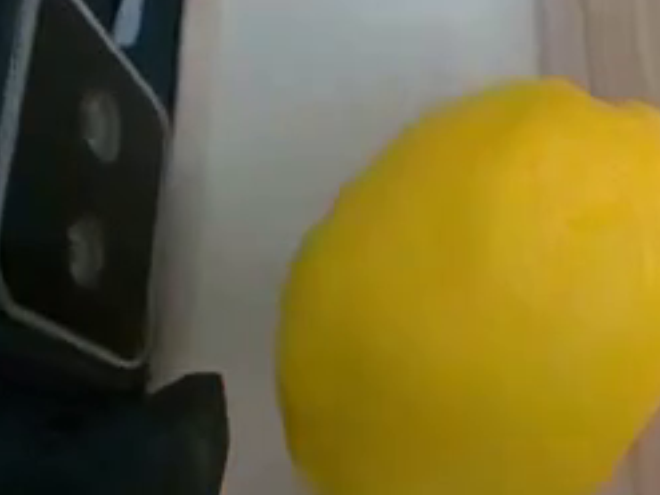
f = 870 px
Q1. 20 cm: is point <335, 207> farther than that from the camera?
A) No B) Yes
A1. A

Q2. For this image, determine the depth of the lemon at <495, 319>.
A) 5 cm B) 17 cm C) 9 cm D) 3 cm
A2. C

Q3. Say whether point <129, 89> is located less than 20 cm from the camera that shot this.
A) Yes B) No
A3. A

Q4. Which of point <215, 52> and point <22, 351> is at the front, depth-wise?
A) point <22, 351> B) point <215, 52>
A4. A

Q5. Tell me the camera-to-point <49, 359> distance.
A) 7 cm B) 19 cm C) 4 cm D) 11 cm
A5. D

